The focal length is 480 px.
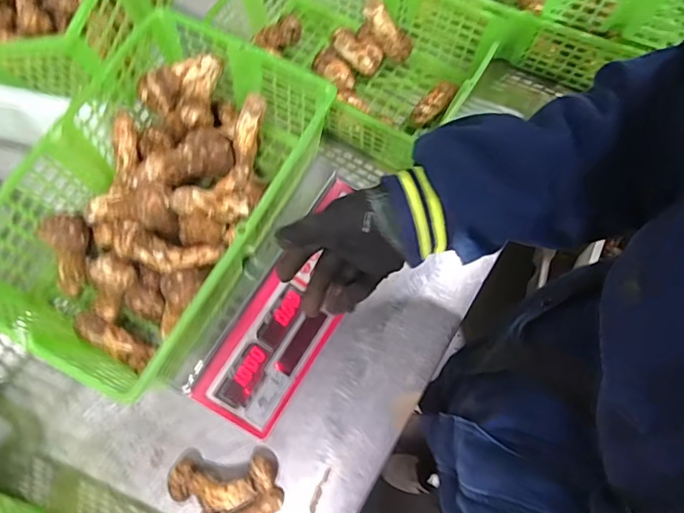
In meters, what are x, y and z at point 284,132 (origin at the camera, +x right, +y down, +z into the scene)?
(-0.068, -0.142, 0.554)

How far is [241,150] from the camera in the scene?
1.621 feet

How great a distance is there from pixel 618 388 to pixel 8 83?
25.77 inches

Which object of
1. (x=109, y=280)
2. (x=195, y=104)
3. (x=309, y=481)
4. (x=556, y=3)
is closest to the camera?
(x=109, y=280)

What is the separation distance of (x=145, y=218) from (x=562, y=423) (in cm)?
36.8

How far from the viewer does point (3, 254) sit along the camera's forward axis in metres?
0.433

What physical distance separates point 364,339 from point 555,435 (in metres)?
0.286

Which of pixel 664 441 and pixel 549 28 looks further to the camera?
pixel 549 28

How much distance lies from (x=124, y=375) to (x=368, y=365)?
28.2 centimetres

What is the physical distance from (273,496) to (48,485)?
0.856 feet

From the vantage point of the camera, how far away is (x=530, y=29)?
2.111 ft

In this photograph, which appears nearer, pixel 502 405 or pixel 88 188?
pixel 502 405

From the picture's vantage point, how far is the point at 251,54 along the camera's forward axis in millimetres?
475

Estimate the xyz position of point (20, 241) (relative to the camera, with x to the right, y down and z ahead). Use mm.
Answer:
(-314, -15, 448)

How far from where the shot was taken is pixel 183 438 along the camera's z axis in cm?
54.1

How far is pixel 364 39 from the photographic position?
699mm

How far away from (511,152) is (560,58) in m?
0.424

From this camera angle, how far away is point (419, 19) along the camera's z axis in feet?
2.261

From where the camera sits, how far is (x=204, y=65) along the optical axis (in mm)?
484

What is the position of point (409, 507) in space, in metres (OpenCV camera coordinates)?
(0.161, 0.613, 1.139)

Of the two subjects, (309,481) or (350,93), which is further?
(350,93)

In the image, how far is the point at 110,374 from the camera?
39.8 cm

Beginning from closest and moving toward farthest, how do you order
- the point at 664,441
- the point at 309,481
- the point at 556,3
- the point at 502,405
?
1. the point at 664,441
2. the point at 502,405
3. the point at 309,481
4. the point at 556,3
